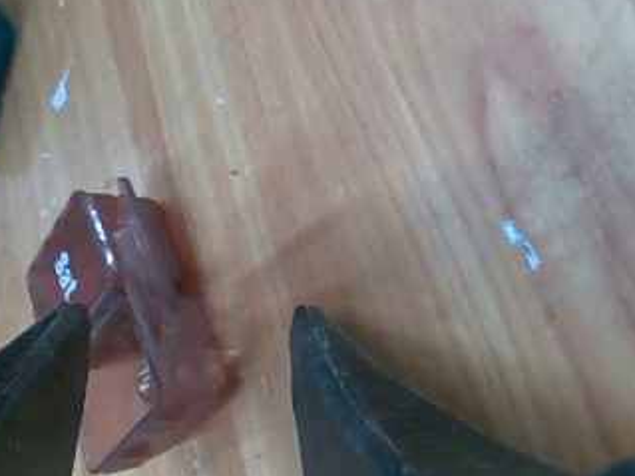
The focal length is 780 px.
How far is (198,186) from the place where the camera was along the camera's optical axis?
180 mm

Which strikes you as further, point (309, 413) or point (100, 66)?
point (100, 66)

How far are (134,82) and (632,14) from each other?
0.128m

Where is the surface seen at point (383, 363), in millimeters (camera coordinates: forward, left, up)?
(141, -11, -22)

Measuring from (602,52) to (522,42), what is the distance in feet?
0.042

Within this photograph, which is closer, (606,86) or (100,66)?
(606,86)

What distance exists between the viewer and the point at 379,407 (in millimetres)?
96

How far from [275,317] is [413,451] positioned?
0.266 feet

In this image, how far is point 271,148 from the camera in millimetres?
162

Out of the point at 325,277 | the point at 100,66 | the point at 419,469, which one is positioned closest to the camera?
the point at 419,469

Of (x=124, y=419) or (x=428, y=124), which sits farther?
(x=124, y=419)

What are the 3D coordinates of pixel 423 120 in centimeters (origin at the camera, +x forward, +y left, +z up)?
(13.5, -1.8, 2.0)

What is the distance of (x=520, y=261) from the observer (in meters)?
0.123

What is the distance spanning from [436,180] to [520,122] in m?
0.017

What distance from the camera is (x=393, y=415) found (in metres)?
0.094

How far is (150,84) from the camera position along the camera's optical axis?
0.194 m

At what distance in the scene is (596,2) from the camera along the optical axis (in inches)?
4.48

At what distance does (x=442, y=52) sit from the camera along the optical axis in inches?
5.21

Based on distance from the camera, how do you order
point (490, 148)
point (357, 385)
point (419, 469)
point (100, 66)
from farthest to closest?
point (100, 66), point (490, 148), point (357, 385), point (419, 469)

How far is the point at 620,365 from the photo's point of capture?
4.42 inches

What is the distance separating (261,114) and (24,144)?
0.119m

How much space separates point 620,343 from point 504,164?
0.103 feet

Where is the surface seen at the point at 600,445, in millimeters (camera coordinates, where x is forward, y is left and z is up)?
(114, -39, -29)
